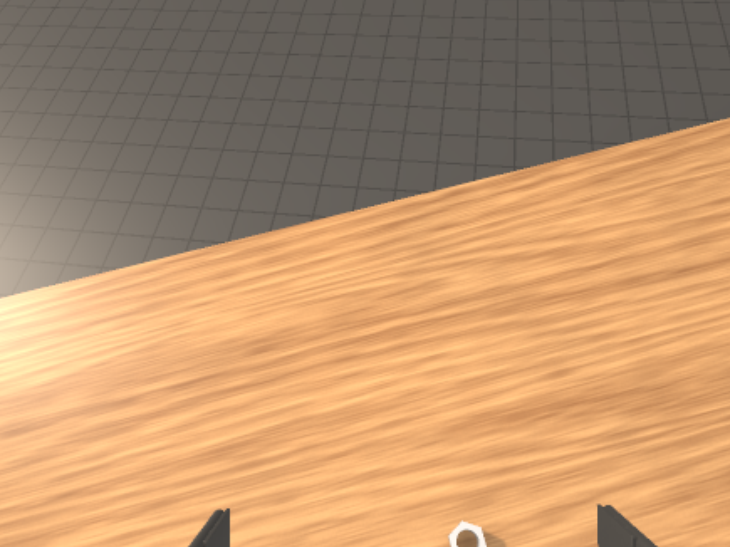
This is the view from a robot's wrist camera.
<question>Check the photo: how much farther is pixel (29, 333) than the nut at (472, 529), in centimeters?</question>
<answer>5.2cm</answer>
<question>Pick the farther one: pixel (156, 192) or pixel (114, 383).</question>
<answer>pixel (156, 192)</answer>
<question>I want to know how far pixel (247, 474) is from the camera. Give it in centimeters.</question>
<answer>16.6cm</answer>
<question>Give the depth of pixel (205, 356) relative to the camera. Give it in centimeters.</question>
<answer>18.7cm</answer>
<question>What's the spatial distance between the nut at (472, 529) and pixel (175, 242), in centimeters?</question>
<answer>15.5cm</answer>
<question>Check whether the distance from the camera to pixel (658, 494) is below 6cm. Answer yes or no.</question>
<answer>no</answer>
